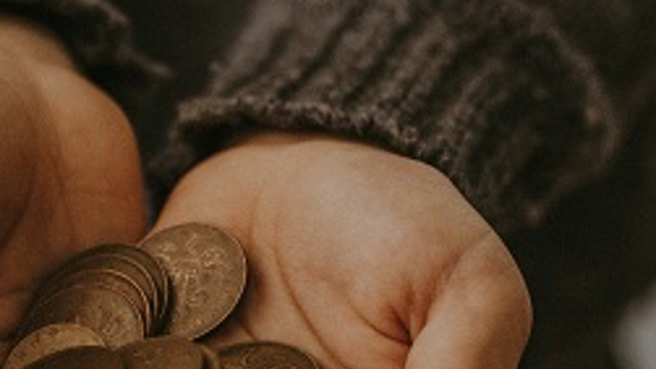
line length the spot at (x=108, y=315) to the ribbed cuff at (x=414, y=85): 75 mm
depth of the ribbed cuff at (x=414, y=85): 465 mm
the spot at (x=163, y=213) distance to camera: 474 mm
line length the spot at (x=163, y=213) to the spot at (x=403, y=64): 56 mm
